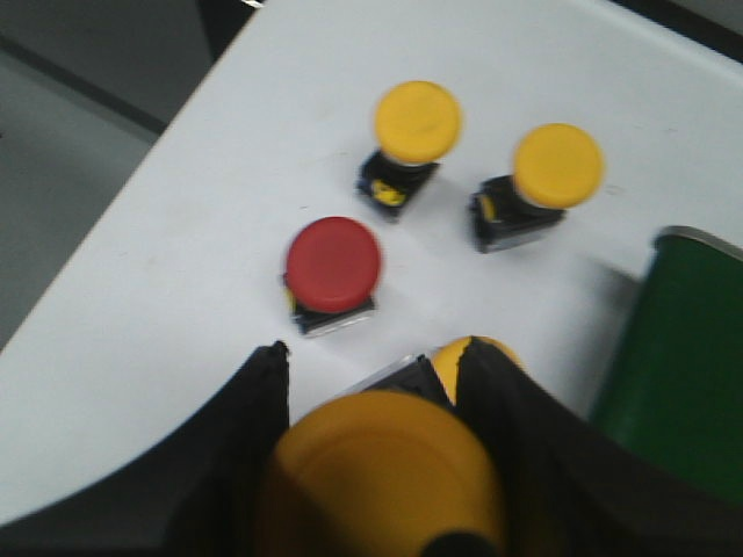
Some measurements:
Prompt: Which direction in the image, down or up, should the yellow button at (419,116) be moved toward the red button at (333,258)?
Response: down

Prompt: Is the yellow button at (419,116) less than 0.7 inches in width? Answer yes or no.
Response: no

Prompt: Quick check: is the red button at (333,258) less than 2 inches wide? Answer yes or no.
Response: yes

